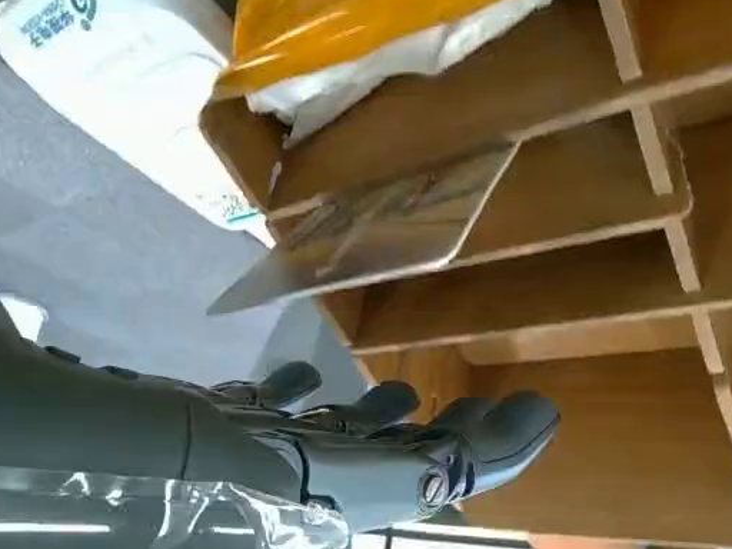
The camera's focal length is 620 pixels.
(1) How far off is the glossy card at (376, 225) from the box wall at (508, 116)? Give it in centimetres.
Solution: 3.8 cm
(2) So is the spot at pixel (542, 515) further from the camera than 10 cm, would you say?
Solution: Yep
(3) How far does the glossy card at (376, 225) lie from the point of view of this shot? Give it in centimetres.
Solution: 12.1 cm
